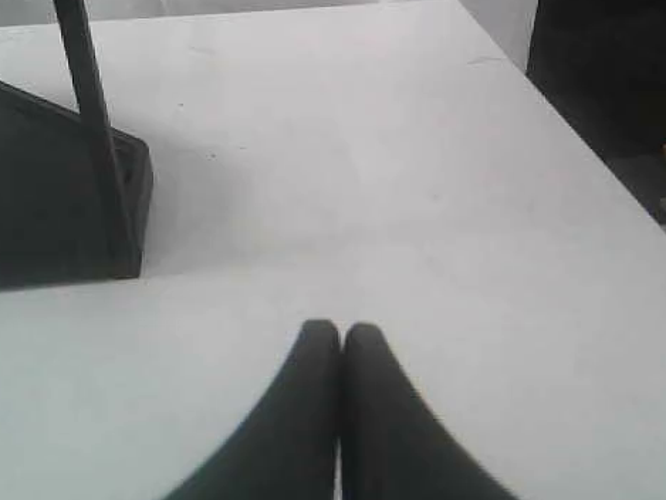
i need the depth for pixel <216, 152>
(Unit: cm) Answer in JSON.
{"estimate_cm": 48.6}
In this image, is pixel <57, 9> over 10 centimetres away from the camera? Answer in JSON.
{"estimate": true}
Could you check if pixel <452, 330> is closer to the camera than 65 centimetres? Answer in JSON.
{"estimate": true}
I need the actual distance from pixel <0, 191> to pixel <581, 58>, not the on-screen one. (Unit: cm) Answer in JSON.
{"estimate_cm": 181.4}
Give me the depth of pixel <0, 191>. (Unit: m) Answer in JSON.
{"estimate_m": 0.426}
